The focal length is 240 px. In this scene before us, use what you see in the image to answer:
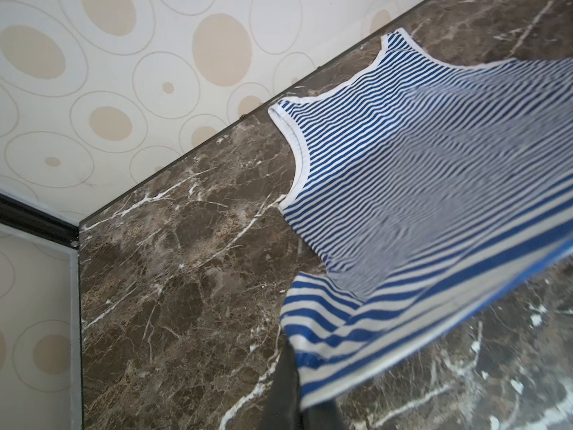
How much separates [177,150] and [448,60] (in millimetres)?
527

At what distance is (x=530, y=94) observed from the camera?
31.8 centimetres

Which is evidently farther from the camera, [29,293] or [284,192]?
[29,293]

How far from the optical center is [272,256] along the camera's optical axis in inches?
13.22

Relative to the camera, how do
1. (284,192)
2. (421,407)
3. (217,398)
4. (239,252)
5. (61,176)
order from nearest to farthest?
(421,407), (217,398), (239,252), (284,192), (61,176)

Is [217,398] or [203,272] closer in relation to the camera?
[217,398]

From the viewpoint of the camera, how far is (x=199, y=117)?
48.2cm

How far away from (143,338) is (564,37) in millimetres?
757

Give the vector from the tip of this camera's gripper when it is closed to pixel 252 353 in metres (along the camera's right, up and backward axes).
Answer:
(-0.045, -0.104, -0.194)

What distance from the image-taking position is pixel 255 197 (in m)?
0.389

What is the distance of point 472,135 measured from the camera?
310mm

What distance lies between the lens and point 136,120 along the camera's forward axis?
436mm

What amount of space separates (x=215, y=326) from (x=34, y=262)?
1.196 feet

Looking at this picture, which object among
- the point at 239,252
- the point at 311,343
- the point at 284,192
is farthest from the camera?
the point at 284,192

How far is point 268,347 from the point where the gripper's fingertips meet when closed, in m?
0.216

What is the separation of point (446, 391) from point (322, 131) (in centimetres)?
35.6

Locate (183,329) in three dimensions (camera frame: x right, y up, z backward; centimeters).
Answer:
(-13.5, -14.2, -32.8)

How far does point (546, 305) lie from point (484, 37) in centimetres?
42.0

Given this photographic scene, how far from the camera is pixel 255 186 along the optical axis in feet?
1.307

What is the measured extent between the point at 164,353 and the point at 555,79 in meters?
0.640

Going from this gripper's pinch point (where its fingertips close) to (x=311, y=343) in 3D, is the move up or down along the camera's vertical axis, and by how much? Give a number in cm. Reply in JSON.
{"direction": "down", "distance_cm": 3.2}

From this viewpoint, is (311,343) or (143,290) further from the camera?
(143,290)

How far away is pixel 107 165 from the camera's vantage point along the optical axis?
0.465 m

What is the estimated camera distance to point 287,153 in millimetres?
410

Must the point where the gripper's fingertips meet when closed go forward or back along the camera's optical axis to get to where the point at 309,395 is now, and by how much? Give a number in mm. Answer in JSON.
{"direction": "back", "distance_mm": 29}

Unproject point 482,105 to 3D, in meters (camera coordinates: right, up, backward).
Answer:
(0.282, 0.147, -0.329)

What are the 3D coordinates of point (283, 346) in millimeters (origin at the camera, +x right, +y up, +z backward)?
(-3, -144, -283)
